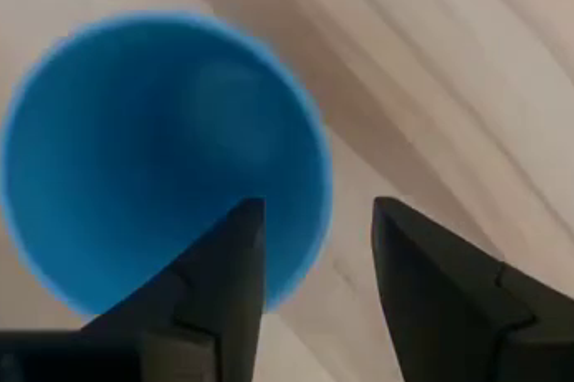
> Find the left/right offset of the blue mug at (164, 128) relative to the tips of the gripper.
left 0.054 m
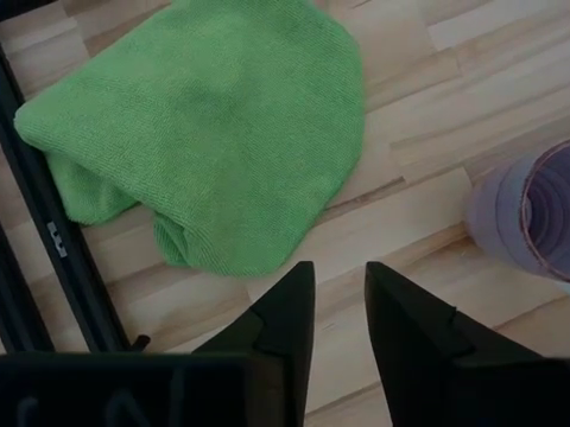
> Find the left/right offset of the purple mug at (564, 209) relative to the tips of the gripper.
right 0.180 m
